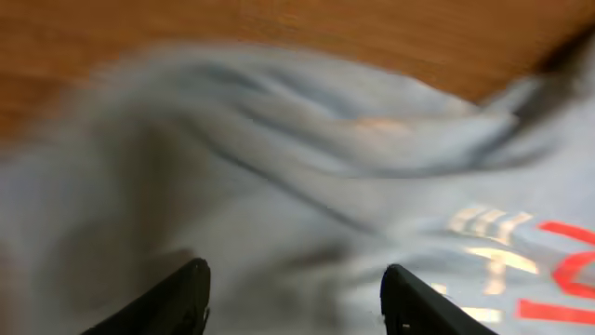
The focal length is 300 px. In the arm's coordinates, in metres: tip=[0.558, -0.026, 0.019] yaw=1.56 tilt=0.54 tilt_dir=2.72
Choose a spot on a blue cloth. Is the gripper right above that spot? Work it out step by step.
Blue cloth: pixel (307, 186)
Going straight down, the gripper lands at: (281, 256)
Offset right in the picture ≈ 0.010 m
Offset up in the picture ≈ 0.027 m
Picture right, in the arm's axes = (cos(yaw), sin(yaw)) = (cos(1.56), sin(1.56)) = (0.011, 1.000)
Picture up, in the arm's axes = (-sin(yaw), cos(yaw)) = (-1.000, 0.011)
Move = offset right × picture right + offset up × picture up = 0.010 × (0.011, 1.000) + 0.027 × (-1.000, 0.011) = (-0.027, 0.010) m
Goal = tip + move = (0.558, -0.026) + (-0.027, 0.010) = (0.531, -0.016) m
Distance to move = √((-0.027)² + 0.010²) = 0.029 m
Lined up (within 0.02 m)? 0.029 ≥ 0.02, so no
